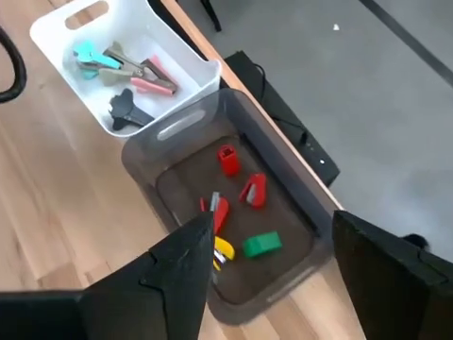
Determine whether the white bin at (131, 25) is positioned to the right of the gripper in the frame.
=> No.
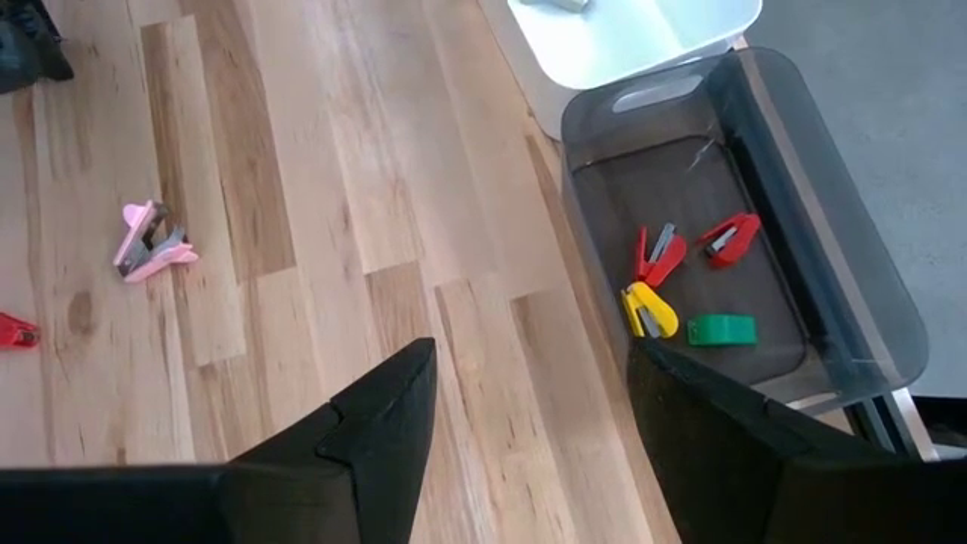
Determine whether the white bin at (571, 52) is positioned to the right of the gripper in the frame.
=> Yes.
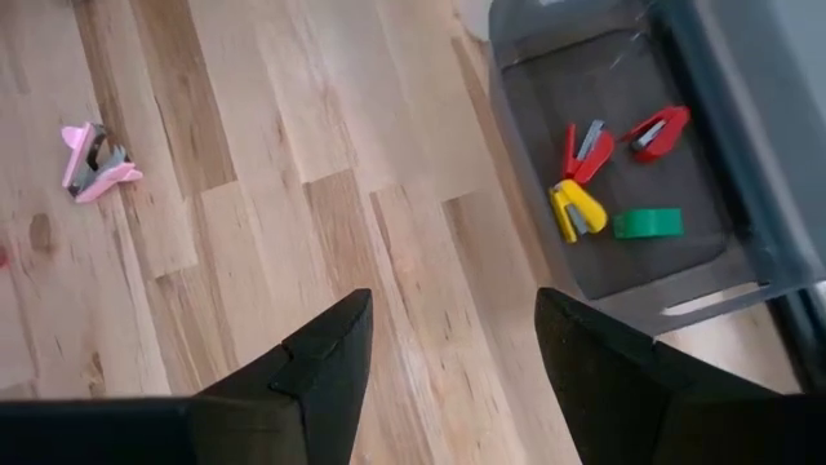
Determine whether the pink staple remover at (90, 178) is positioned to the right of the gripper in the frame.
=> No.
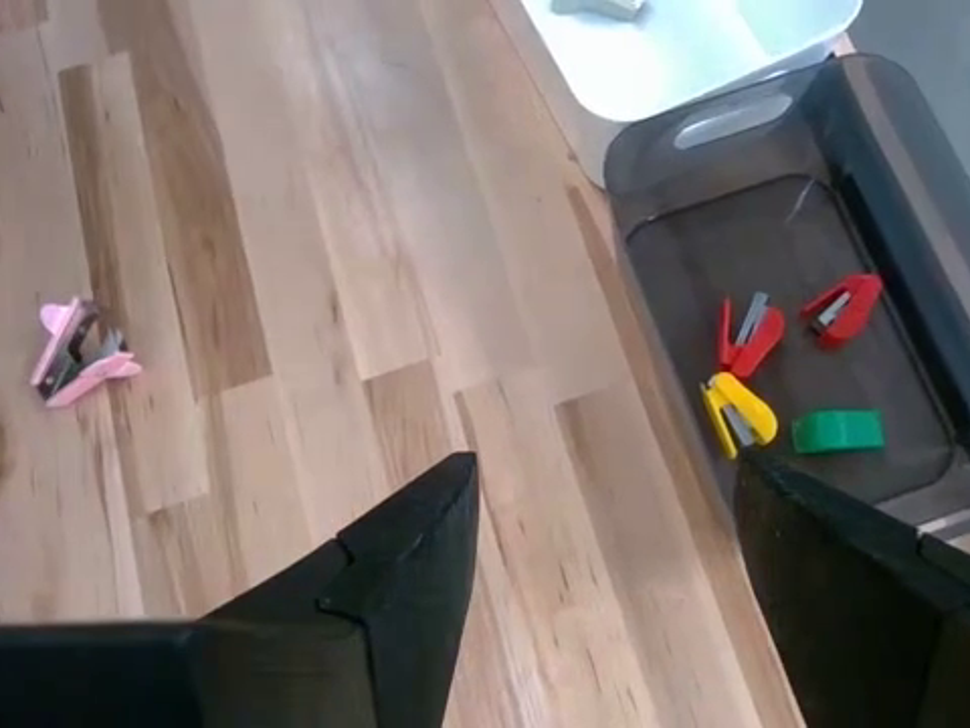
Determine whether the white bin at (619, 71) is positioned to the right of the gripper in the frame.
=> Yes.
